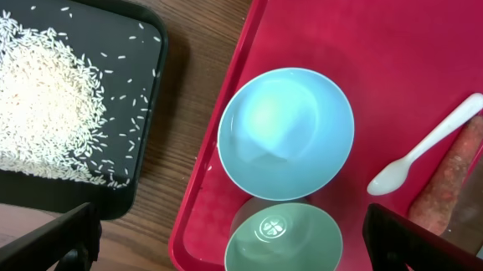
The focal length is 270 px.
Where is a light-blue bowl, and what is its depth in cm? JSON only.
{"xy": [286, 128], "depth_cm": 27.7}
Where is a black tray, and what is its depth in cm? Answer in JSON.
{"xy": [9, 187], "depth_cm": 24.6}
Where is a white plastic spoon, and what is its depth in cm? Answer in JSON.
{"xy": [388, 180], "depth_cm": 30.3}
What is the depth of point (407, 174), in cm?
31.3
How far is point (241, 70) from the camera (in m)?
0.257
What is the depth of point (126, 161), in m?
0.269
